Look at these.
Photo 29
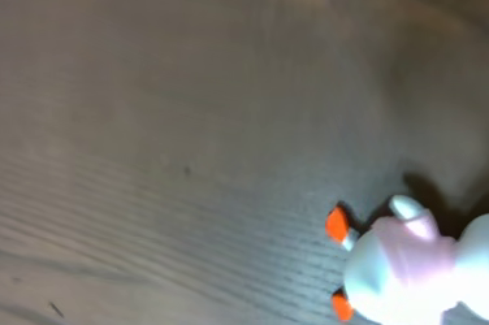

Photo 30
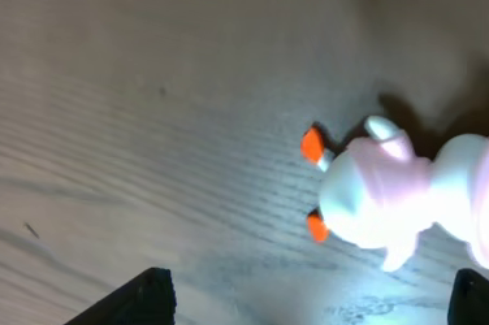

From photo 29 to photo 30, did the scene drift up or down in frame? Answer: Up.
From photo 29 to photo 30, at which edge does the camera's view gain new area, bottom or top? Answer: Bottom.
